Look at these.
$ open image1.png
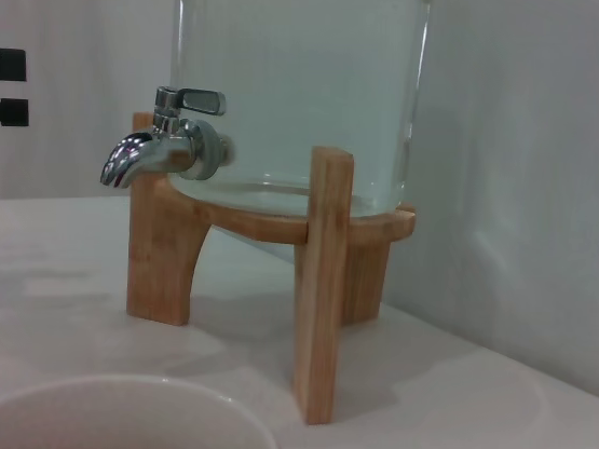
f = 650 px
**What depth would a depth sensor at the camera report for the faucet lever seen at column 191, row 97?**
The faucet lever seen at column 191, row 97 sits about 32.0 cm away.

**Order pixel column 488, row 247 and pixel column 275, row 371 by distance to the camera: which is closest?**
The nearer one is pixel column 275, row 371.

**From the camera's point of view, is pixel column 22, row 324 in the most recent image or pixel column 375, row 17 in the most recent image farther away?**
Pixel column 22, row 324 in the most recent image is the more distant one.

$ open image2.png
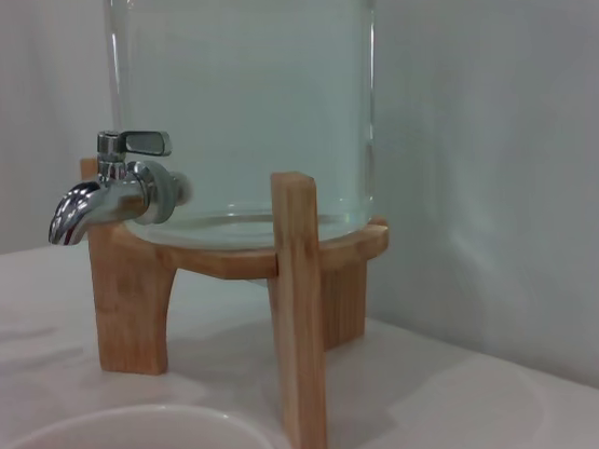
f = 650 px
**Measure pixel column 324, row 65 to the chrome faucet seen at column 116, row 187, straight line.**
Straight line: 12.1 cm.

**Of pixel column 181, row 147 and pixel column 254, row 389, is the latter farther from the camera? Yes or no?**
yes

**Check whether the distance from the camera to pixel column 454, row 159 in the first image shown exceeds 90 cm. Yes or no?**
no

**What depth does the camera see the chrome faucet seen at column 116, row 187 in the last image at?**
Looks like 32.4 cm.

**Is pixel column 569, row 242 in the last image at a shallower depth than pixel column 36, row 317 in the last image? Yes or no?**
yes

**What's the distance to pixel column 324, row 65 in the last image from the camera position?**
Pixel column 324, row 65 in the last image sits about 33.2 cm away.

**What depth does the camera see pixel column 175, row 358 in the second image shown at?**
The camera is 46.6 cm from pixel column 175, row 358 in the second image shown.

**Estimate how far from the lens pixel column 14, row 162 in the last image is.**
Its depth is about 100.9 cm.

